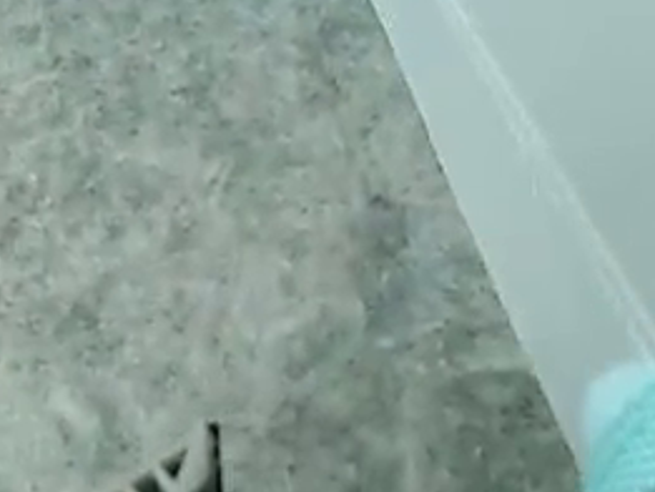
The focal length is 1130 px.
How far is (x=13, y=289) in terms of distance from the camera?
0.198 m

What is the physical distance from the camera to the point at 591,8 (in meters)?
0.183

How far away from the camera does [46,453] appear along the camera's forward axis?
0.185 metres

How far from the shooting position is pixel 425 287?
184 millimetres

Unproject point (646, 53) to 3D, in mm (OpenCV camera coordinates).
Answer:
(50, -30, 179)

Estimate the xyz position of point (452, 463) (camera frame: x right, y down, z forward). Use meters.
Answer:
(0.019, 0.033, 0.172)

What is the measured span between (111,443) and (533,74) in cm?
9.0

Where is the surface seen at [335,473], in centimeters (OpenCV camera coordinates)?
(0.1, 3.5, 17.5)

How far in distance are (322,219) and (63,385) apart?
0.168ft

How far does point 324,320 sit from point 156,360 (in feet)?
0.095

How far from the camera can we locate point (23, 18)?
220 millimetres

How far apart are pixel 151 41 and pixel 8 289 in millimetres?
53

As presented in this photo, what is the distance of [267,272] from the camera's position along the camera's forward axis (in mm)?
190

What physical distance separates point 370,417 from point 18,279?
0.067 metres

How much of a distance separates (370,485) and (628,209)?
5.7 cm

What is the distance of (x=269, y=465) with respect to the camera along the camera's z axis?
0.581 ft

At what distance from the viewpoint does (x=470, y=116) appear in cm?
18.4

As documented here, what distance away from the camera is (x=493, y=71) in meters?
0.181
